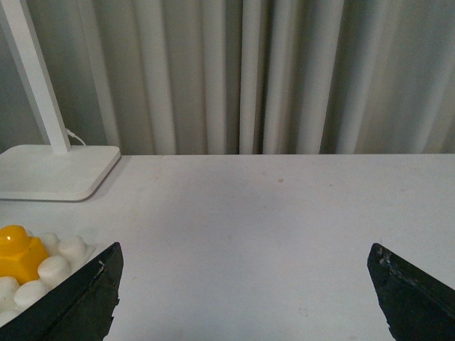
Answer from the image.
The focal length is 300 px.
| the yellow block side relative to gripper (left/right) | left |
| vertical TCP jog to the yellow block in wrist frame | 114 millimetres down |
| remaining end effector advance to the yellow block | 120 millimetres |
